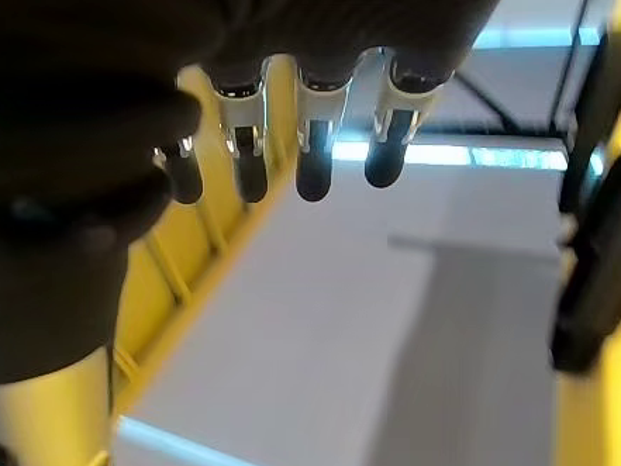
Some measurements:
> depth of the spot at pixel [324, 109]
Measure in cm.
The depth is 12.4 cm.
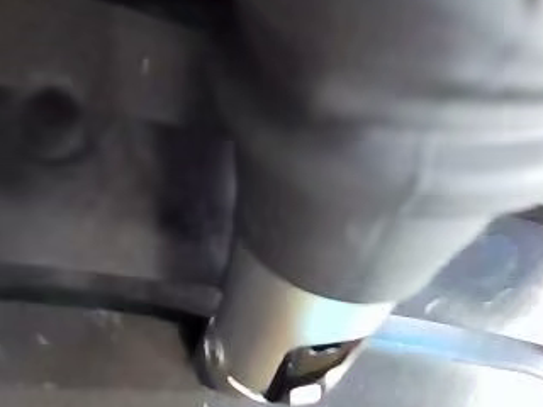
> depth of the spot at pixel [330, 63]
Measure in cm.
The depth is 7.4 cm.
